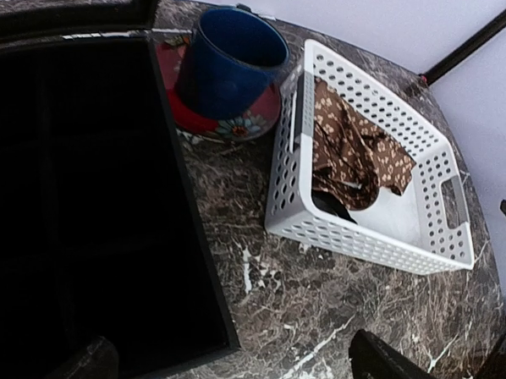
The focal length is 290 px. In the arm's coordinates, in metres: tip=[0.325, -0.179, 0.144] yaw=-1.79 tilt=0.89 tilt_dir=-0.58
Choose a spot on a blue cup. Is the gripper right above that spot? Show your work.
Blue cup: at (227, 63)
Spot straight below the gripper: (185, 341)
Offset right in the picture ≈ 0.015 m
Offset up in the picture ≈ 0.193 m
Picture right, in the arm's axes = (cos(yaw), sin(yaw)) = (cos(-1.79), sin(-1.79)) = (-0.217, -0.976)
Picture up, in the arm's axes = (-sin(yaw), cos(yaw)) = (0.976, -0.217)
Move = offset right × picture right + offset up × picture up = 0.015 × (-0.217, -0.976) + 0.193 × (0.976, -0.217) = (0.185, -0.057) m
Goal = tip + move = (0.325, -0.179) + (0.185, -0.057) = (0.510, -0.236) m
Distance to move = √(0.185² + (-0.057)²) = 0.194 m
Lined up (within 0.02 m)? 0.194 ≥ 0.02, so no
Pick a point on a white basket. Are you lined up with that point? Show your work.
White basket: at (442, 249)
Spot straight below the gripper: (185, 341)
Offset right in the picture ≈ 0.355 m
Offset up in the picture ≈ 0.076 m
Picture right, in the arm's axes = (cos(yaw), sin(yaw)) = (cos(-1.79), sin(-1.79)) = (-0.217, -0.976)
Picture up, in the arm's axes = (-sin(yaw), cos(yaw)) = (0.976, -0.217)
Move = offset right × picture right + offset up × picture up = 0.355 × (-0.217, -0.976) + 0.076 × (0.976, -0.217) = (-0.003, -0.363) m
Goal = tip + move = (0.325, -0.179) + (-0.003, -0.363) = (0.322, -0.542) m
Distance to move = √((-0.003)² + (-0.363)²) = 0.363 m
Lined up (within 0.02 m)? 0.363 ≥ 0.02, so no
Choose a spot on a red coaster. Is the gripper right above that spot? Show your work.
Red coaster: at (261, 118)
Spot straight below the gripper: (185, 341)
Offset right in the picture ≈ 0.086 m
Offset up in the picture ≈ 0.215 m
Picture right, in the arm's axes = (cos(yaw), sin(yaw)) = (cos(-1.79), sin(-1.79)) = (-0.217, -0.976)
Picture up, in the arm's axes = (-sin(yaw), cos(yaw)) = (0.976, -0.217)
Move = offset right × picture right + offset up × picture up = 0.086 × (-0.217, -0.976) + 0.215 × (0.976, -0.217) = (0.191, -0.131) m
Goal = tip + move = (0.325, -0.179) + (0.191, -0.131) = (0.516, -0.310) m
Distance to move = √(0.191² + (-0.131)²) = 0.232 m
Lined up (within 0.02 m)? 0.232 ≥ 0.02, so no
